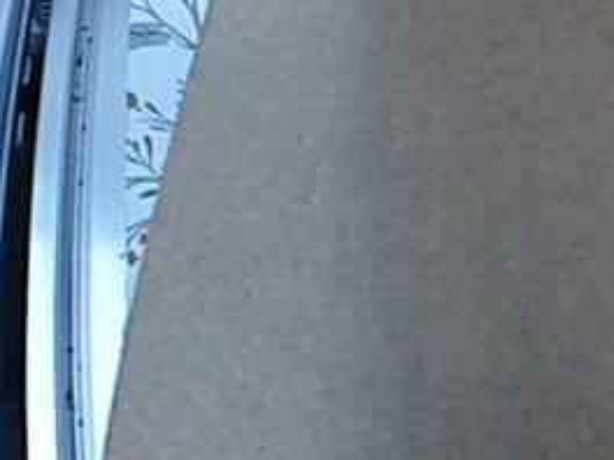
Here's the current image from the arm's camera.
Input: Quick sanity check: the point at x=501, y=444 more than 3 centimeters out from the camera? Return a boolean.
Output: true
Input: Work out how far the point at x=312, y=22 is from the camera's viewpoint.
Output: 9.7 centimeters
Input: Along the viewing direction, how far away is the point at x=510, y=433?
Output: 6.3 centimeters
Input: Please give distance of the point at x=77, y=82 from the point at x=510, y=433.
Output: 20.7 centimeters
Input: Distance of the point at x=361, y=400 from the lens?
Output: 6.8 centimeters
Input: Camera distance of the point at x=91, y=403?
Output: 19.7 centimeters
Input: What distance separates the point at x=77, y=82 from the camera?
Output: 24.0 centimeters
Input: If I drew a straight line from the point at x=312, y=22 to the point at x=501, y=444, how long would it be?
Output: 5.8 centimeters
